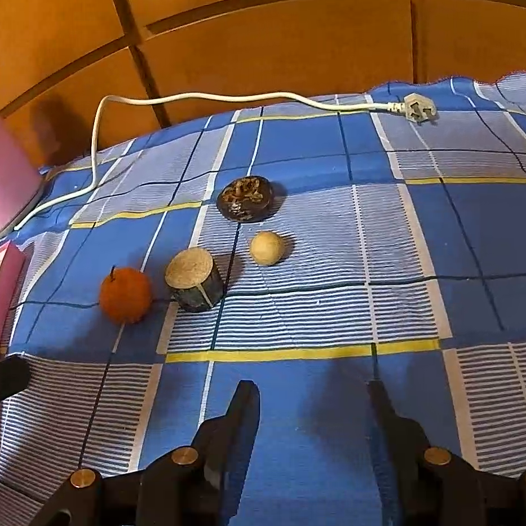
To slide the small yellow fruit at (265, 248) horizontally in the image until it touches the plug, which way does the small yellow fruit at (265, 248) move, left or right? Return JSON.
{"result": "right"}
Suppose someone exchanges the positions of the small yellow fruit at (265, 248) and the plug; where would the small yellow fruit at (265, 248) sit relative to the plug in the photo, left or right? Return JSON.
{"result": "right"}
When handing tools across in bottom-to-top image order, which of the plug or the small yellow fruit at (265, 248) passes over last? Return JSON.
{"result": "the plug"}
